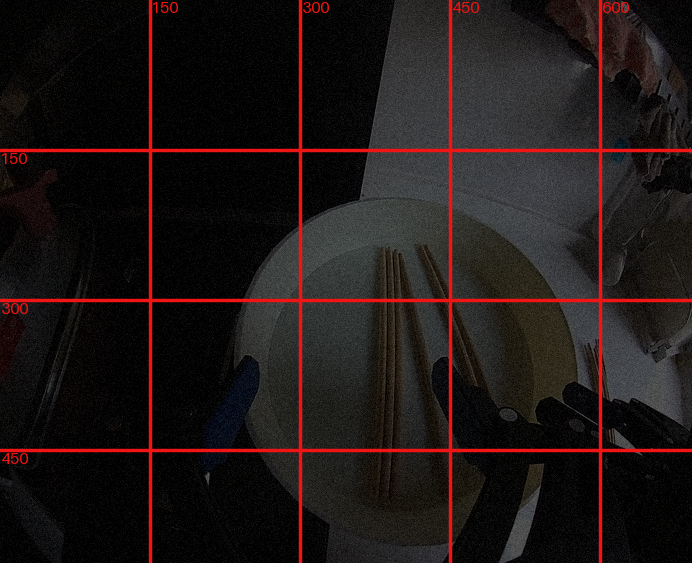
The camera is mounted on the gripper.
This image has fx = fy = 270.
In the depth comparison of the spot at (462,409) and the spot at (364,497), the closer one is the spot at (462,409).
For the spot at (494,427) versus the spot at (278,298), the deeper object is the spot at (278,298).
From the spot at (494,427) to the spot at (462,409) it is 1.7 centimetres.
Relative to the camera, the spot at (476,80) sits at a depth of 21.7 centimetres.
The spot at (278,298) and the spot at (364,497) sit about 17.4 centimetres from each other.
